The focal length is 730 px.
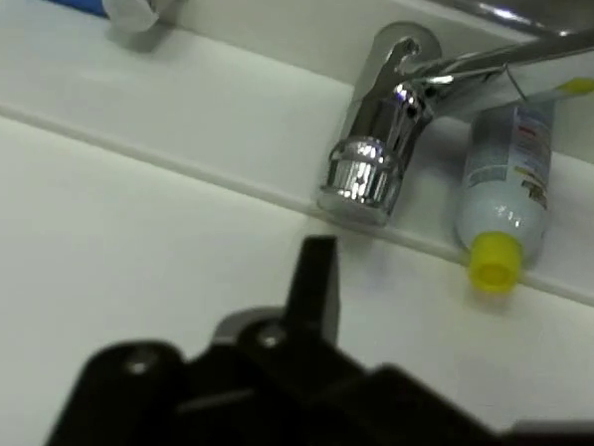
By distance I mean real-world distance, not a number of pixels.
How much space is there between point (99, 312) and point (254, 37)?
0.941 ft

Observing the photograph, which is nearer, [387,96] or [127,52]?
[387,96]

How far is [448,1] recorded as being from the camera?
0.569m

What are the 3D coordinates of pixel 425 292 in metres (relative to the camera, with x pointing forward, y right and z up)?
(0.500, 0.089, -0.048)

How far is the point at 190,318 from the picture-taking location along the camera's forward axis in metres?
0.460

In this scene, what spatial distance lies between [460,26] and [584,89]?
166 millimetres

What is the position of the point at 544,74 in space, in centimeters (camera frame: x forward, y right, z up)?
(42.4, 15.0, 9.0)

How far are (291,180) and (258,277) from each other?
9.1cm

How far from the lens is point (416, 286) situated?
0.503m

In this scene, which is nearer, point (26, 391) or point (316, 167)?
point (26, 391)

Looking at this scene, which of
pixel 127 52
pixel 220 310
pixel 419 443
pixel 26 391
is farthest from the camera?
pixel 127 52

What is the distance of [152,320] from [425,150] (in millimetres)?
260

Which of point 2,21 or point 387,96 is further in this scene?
point 2,21

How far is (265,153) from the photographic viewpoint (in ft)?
1.839

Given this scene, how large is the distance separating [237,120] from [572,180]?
0.933ft

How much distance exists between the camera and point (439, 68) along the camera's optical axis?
0.492 m

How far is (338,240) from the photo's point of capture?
52.0 cm

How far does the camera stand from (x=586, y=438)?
0.092m

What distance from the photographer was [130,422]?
0.099m

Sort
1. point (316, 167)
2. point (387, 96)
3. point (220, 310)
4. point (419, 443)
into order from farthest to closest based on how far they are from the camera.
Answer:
1. point (316, 167)
2. point (387, 96)
3. point (220, 310)
4. point (419, 443)

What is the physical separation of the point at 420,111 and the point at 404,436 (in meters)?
0.439

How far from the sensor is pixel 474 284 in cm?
47.0

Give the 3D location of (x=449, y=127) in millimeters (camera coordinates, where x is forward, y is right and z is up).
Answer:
(611, 130, 81)
